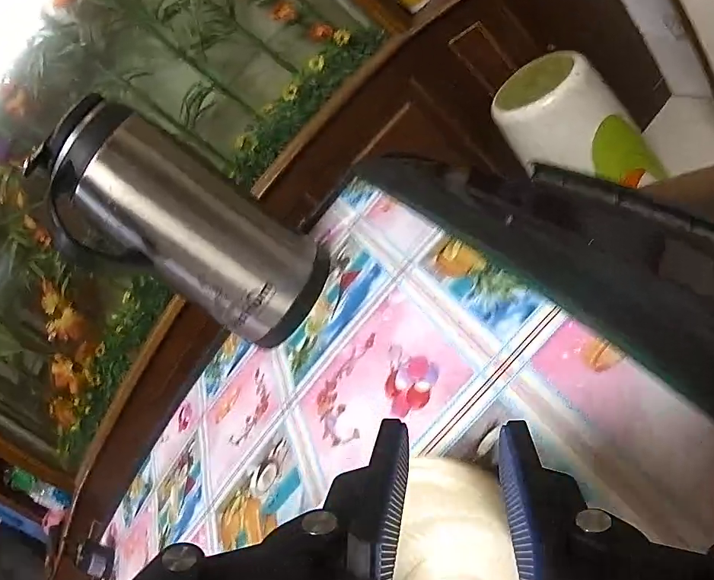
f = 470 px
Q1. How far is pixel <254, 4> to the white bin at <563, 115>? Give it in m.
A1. Around 0.885 m.

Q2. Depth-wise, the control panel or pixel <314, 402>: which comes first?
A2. I can't see the control panel here.

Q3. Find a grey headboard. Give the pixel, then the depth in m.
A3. This image doesn't seem to have a grey headboard in it.

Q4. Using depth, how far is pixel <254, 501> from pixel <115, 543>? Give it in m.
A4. Around 0.463 m.

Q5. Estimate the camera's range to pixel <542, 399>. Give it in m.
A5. Around 0.201 m.

